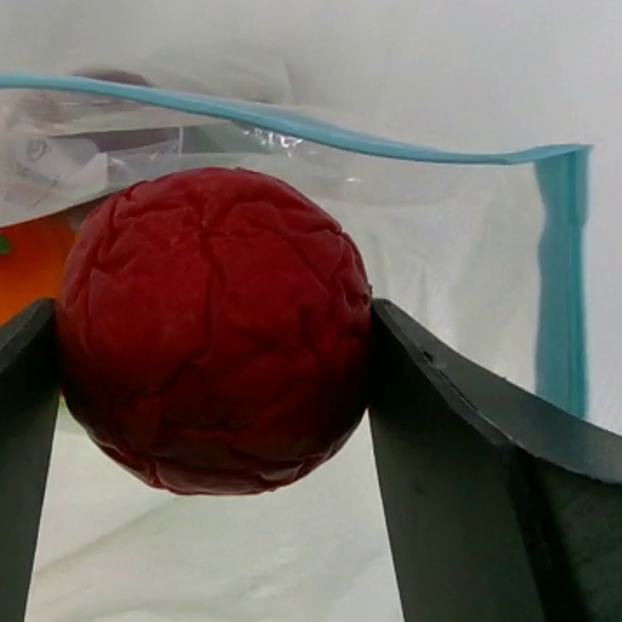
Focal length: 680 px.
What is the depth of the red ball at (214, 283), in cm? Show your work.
Real size ≈ 5.8 cm
Opposite edges: (214, 169), (214, 494)
Size in pixels = 494 − 169 = 325 px
Distance from the camera = focal length × real size / size in pixels = 680 × 5.8 / 325 = 12.1 cm
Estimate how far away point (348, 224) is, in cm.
32.1
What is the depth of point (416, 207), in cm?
31.8
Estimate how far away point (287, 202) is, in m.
0.123
